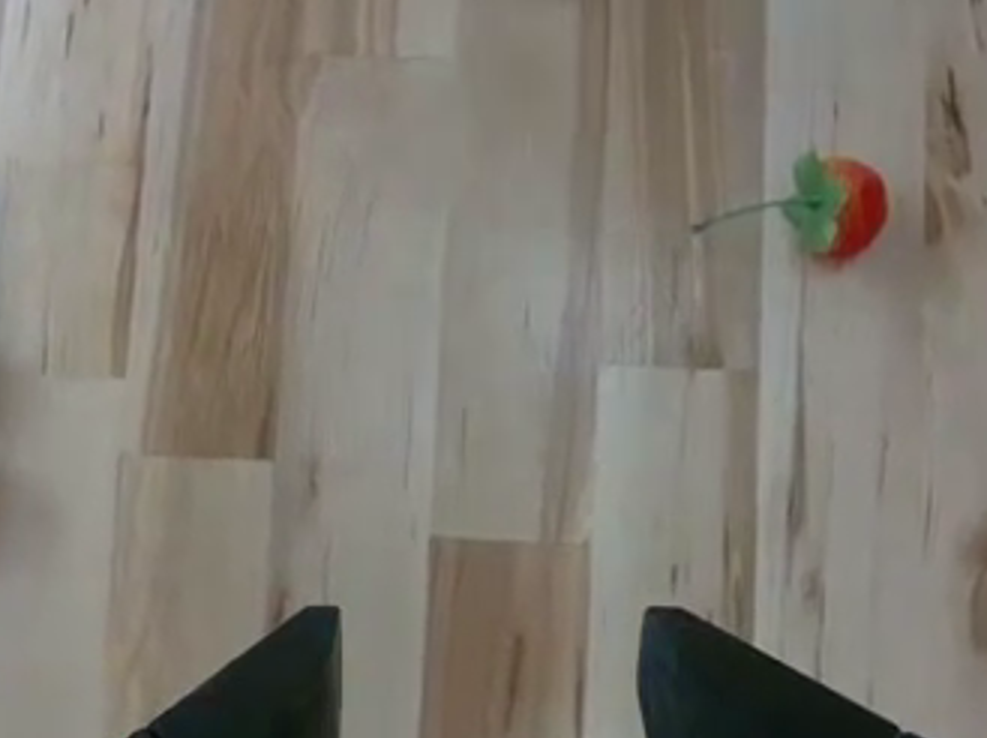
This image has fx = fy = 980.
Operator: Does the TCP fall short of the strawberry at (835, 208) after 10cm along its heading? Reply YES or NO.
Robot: YES
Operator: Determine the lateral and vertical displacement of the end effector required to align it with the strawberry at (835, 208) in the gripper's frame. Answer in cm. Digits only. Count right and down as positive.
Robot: [9.7, -3.8]
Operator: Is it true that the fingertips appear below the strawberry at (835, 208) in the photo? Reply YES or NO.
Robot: YES
